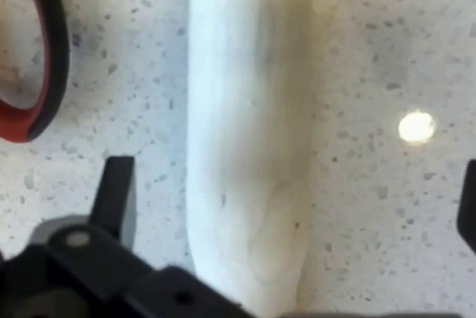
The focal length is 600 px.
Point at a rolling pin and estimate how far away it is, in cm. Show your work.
Pixel: (248, 201)
Edge pixels: (189, 63), (309, 64)
Span in the image = √((309 − 189)² + (64 − 63)²) = 120 px
True span ≈ 3.3 cm
Distance from the camera = focal length × true span ÷ span in the image = 600 × 3.3 ÷ 120 = 16.5 cm
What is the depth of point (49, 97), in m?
0.191
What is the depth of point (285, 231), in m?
0.178
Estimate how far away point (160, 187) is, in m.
0.219
